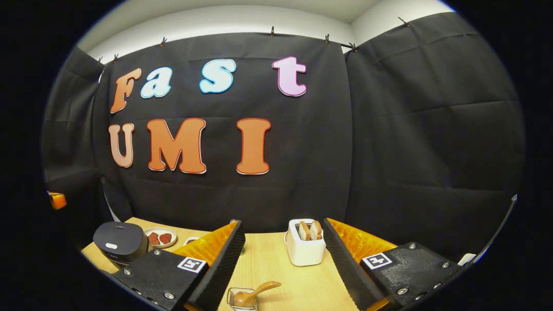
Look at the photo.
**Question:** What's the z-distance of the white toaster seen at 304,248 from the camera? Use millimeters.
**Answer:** 476 mm

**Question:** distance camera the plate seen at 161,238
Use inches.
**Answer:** 23.3 in

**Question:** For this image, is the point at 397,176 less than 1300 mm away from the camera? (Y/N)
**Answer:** Y

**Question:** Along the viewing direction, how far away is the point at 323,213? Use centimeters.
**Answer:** 90.0 cm

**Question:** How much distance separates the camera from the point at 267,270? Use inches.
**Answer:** 18.9 in

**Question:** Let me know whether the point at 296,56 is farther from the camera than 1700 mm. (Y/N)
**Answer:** N

